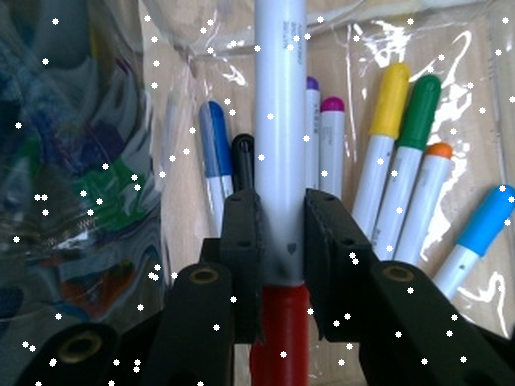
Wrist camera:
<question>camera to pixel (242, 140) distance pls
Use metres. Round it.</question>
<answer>0.21</answer>
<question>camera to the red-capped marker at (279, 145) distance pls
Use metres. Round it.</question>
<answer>0.11</answer>
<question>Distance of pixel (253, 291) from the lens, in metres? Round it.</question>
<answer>0.08</answer>
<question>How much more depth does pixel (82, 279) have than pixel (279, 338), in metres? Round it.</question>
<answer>0.14</answer>
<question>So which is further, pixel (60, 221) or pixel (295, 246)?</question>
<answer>pixel (60, 221)</answer>
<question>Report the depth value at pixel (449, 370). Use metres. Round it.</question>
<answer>0.05</answer>
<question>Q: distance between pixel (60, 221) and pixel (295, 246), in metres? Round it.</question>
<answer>0.20</answer>
